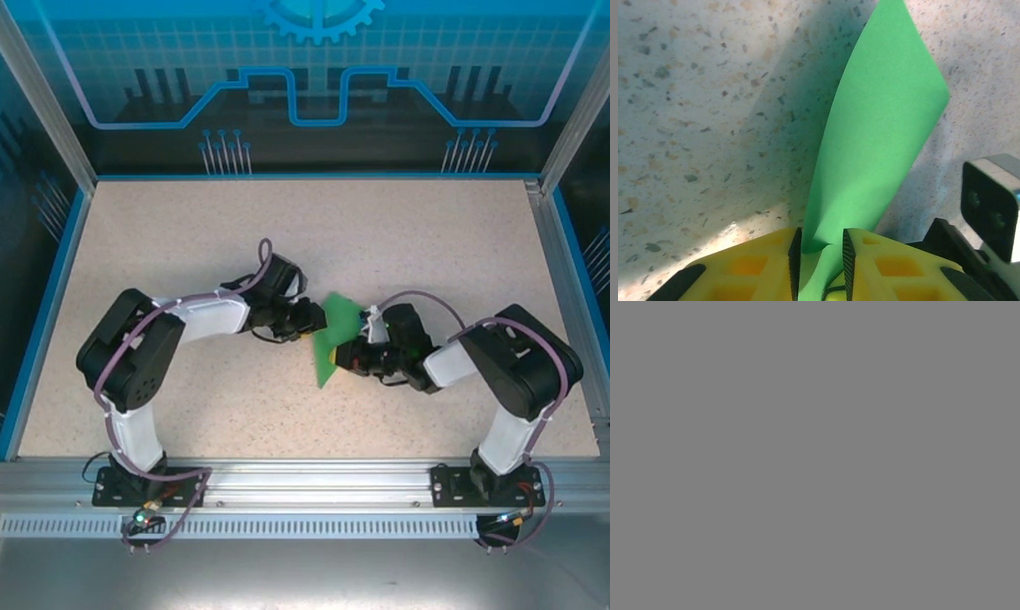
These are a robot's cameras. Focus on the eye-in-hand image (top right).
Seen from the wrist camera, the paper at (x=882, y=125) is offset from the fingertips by 29 millimetres to the right.
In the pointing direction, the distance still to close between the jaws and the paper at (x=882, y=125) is 45 millimetres.
